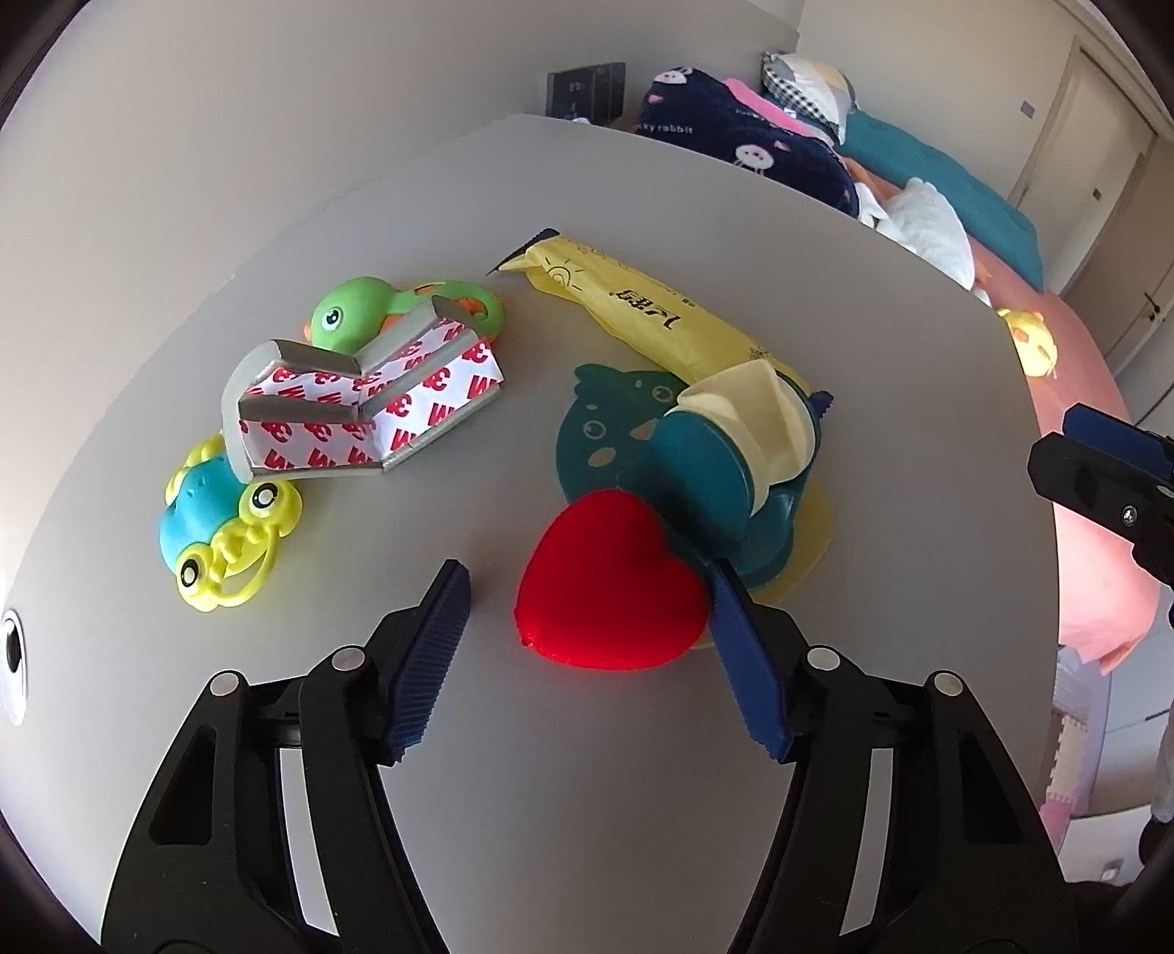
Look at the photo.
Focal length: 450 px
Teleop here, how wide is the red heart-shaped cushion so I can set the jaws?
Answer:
4.2 cm
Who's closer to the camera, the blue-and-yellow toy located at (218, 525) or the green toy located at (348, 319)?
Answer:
the blue-and-yellow toy
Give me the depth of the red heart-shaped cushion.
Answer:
10.2 cm
